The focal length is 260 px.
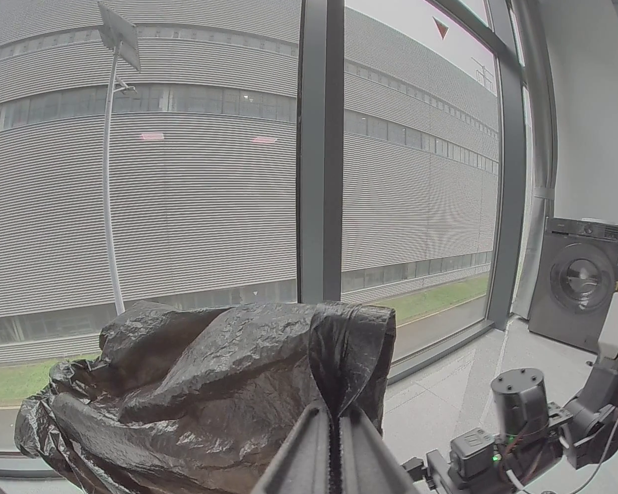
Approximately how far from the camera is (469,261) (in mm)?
1323

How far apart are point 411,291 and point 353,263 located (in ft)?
1.25

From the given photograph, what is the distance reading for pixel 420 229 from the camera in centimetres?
110.1

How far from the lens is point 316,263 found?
0.78 m

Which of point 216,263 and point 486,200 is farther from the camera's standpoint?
point 486,200

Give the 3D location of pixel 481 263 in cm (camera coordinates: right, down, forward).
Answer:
(106.9, 8.6, 139.3)

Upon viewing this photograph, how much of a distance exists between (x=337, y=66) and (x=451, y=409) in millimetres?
1369

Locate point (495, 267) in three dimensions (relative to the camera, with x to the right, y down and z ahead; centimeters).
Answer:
(119.7, 11.2, 140.3)

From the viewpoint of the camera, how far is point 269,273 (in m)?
0.80

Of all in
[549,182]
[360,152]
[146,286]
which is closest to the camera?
[146,286]

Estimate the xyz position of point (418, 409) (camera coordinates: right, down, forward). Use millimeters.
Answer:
(451, 679, 892)

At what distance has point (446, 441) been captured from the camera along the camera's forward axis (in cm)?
69.6

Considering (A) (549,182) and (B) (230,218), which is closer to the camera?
(B) (230,218)

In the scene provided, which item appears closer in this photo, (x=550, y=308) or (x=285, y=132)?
(x=285, y=132)

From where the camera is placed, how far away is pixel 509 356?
1.15 metres

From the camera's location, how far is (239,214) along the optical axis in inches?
29.51

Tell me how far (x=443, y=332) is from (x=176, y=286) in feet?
4.41

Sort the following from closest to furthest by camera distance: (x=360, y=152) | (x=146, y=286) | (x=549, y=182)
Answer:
(x=146, y=286) < (x=360, y=152) < (x=549, y=182)

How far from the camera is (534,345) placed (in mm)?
1213

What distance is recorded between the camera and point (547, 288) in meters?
1.19

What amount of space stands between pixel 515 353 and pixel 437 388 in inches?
26.31

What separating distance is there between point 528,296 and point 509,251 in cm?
39.7

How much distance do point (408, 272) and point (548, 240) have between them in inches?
40.69
